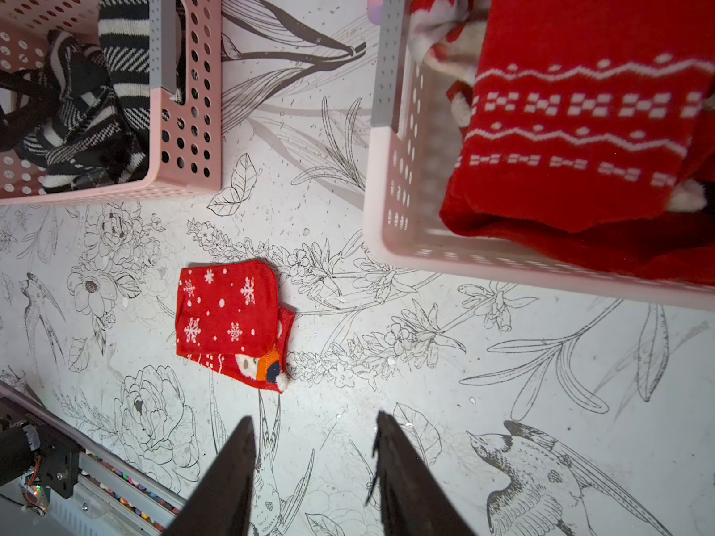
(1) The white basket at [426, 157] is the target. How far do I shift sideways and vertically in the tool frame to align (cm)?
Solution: 7.8 cm right / 5.4 cm up
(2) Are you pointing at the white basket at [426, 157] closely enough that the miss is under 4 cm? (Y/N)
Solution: N
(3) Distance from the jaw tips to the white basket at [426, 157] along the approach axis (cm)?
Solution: 16.3 cm
